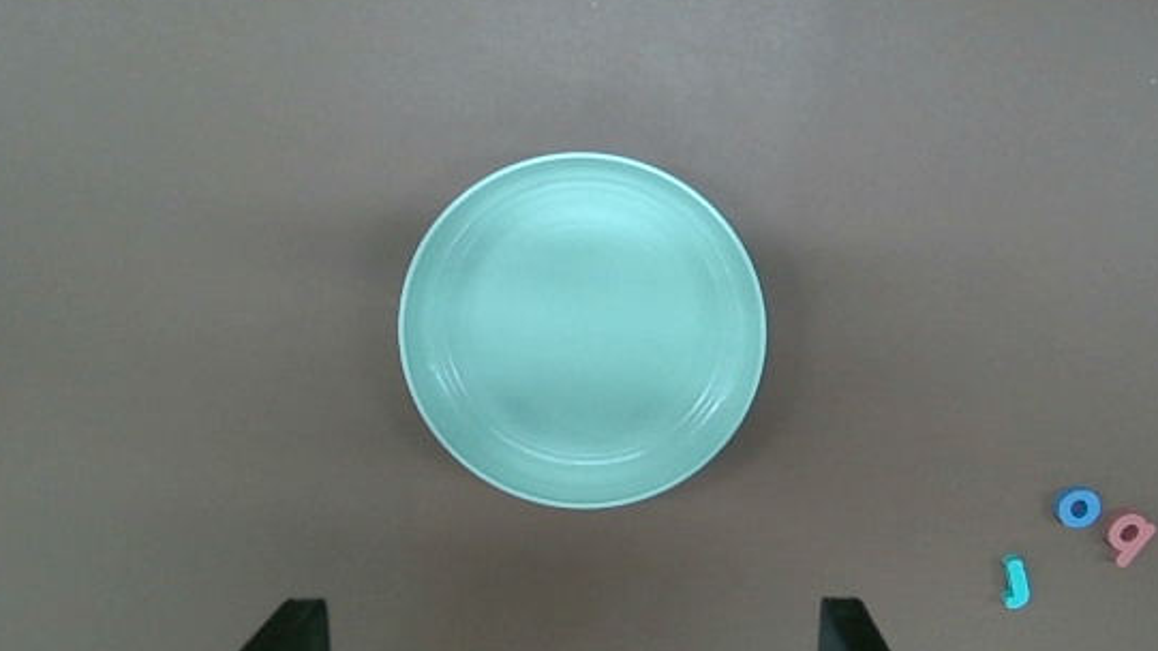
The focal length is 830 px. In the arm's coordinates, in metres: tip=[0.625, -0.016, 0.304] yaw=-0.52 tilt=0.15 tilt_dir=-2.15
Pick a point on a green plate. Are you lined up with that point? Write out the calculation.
Green plate: at (583, 309)
Where the gripper would land: (615, 282)
Gap right in the image ≈ -0.018 m
Gap up in the image ≈ -0.015 m
Image right, in the arm's axes = (cos(yaw), sin(yaw)) = (cos(-0.52), sin(-0.52)) = (0.868, -0.497)
Image up, in the arm's axes = (-sin(yaw), cos(yaw)) = (0.497, 0.868)
Move = gap right × image right + gap up × image up = -0.018 × (0.868, -0.497) + (-0.015) × (0.497, 0.868) = (-0.023, -0.004) m
New position = tip + move = (0.625, -0.016) + (-0.023, -0.004) = (0.602, -0.020) m
Length of the move = √((-0.023)² + (-0.004)²) = 0.023 m
Lined up (within 0.02 m)? 0.023 ≥ 0.02, so no
